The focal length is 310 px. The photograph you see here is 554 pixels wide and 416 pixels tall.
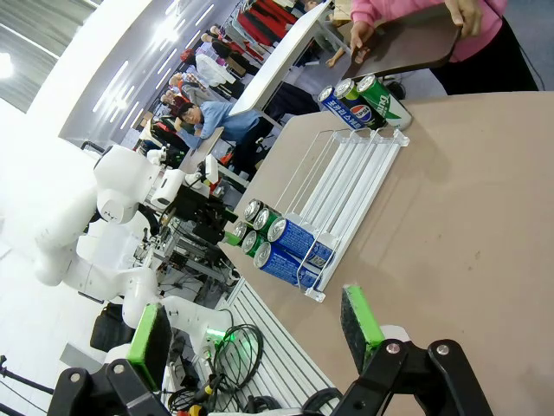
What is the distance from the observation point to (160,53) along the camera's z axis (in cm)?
452.1

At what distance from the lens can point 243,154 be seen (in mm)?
3033

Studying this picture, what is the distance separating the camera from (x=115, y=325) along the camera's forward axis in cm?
265.2

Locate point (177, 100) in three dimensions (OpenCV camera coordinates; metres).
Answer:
(-1.690, -1.936, 4.875)

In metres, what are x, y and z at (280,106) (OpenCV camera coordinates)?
(0.025, -1.022, 2.835)

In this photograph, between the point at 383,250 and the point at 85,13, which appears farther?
the point at 85,13

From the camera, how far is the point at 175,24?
4.45m

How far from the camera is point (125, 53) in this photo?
405.0 cm

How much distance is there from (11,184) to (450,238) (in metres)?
4.81

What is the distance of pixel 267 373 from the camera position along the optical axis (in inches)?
32.70

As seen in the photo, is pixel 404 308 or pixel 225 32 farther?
pixel 225 32

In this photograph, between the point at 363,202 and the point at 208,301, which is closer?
the point at 363,202

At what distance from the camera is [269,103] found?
284.3 cm

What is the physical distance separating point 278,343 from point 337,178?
0.49 m

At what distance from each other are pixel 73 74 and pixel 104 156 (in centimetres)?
425.8

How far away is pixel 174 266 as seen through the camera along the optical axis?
9.888ft

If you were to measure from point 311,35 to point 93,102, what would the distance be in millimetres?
3696

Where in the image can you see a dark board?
[407, 44]
